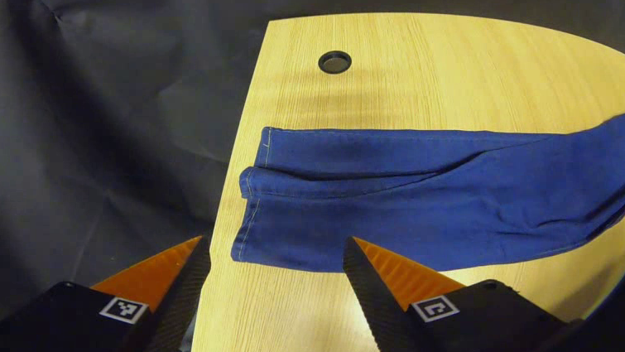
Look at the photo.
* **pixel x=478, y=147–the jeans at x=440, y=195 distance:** 3.4 in
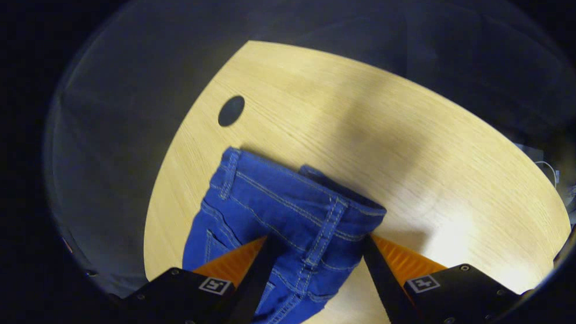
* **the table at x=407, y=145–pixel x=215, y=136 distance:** 9.8 in
